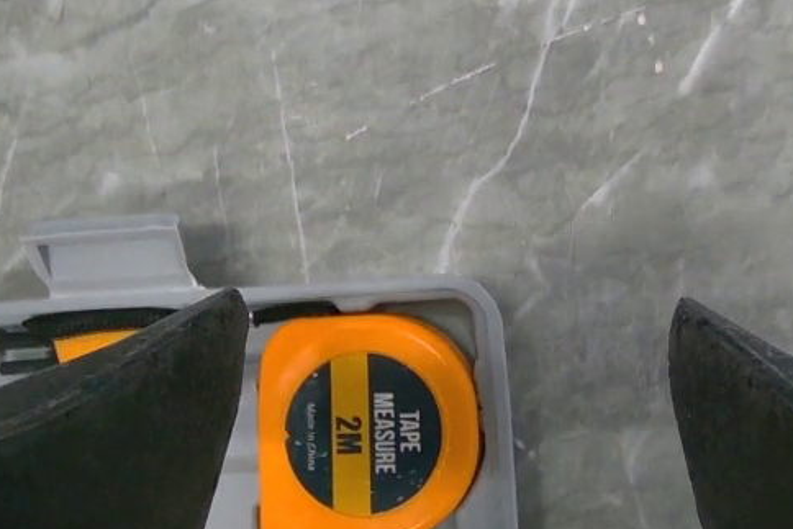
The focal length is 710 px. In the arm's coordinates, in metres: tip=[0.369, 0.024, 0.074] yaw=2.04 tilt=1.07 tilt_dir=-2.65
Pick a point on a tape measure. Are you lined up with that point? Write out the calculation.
Tape measure: pixel (369, 441)
Spot straight below the gripper: (470, 318)
Gap right in the image ≈ -0.025 m
Gap up in the image ≈ -0.031 m
Image right, in the arm's axes = (cos(yaw), sin(yaw)) = (cos(2.04), sin(2.04)) = (-0.452, 0.892)
Image up, in the arm's axes = (-sin(yaw), cos(yaw)) = (-0.892, -0.452)
Move = gap right × image right + gap up × image up = -0.025 × (-0.452, 0.892) + (-0.031) × (-0.892, -0.452) = (0.039, -0.008) m
New position = tip + move = (0.369, 0.024) + (0.039, -0.008) = (0.408, 0.016) m
Length of the move = √(0.039² + (-0.008)²) = 0.040 m
Lined up (within 0.02 m)? 0.040 ≥ 0.02, so no
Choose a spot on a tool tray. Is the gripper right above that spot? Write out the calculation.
Tool tray: pixel (108, 262)
Spot straight below the gripper: (470, 318)
Gap right in the image ≈ -0.095 m
Gap up in the image ≈ 0.013 m
Image right, in the arm's axes = (cos(yaw), sin(yaw)) = (cos(2.04), sin(2.04)) = (-0.452, 0.892)
Image up, in the arm's axes = (-sin(yaw), cos(yaw)) = (-0.892, -0.452)
Move = gap right × image right + gap up × image up = -0.095 × (-0.452, 0.892) + 0.013 × (-0.892, -0.452) = (0.031, -0.091) m
New position = tip + move = (0.369, 0.024) + (0.031, -0.091) = (0.400, -0.067) m
Length of the move = √(0.031² + (-0.091)²) = 0.096 m
Lined up (within 0.02 m)? 0.096 ≥ 0.02, so no
